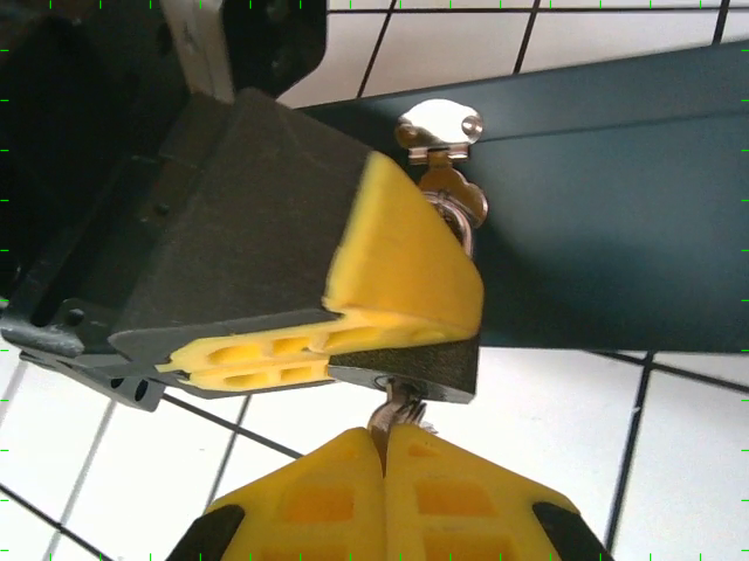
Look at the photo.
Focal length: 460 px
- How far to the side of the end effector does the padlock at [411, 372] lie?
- 0.005 m to the right
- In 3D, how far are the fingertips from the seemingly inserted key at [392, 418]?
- approx. 0.007 m
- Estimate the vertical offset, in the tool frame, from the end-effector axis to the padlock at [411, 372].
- 0.015 m up
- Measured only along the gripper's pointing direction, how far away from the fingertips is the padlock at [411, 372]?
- approx. 0.008 m
